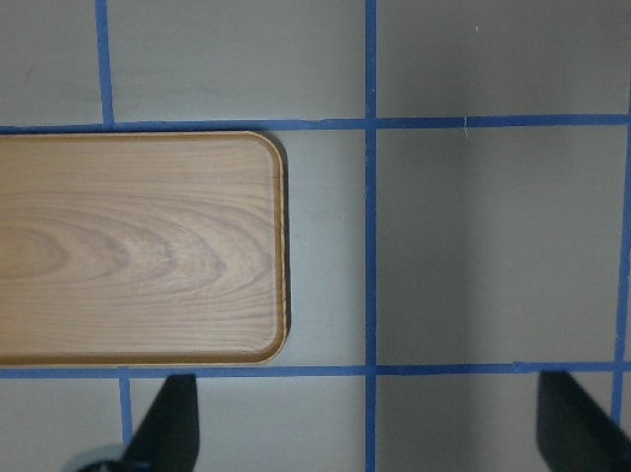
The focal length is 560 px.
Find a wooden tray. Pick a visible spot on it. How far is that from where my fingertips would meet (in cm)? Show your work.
Where the fingertips would meet: pixel (363, 385), depth ≈ 16.0 cm
Wooden tray: pixel (113, 249), depth ≈ 52.8 cm
Ahead = object depth - fingertip depth = 52.8 - 16.0 = 36.8 cm
Right of the fingertips ≈ -21.0 cm
Down from the fingertips ≈ 0.5 cm
Total distance = √(ahead² + right² + down²) = √(36.8² + (-21.0)² + 0.5²) = 42.4 cm
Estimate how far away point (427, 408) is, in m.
0.547
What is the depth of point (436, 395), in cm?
54.6
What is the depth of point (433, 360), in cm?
54.1
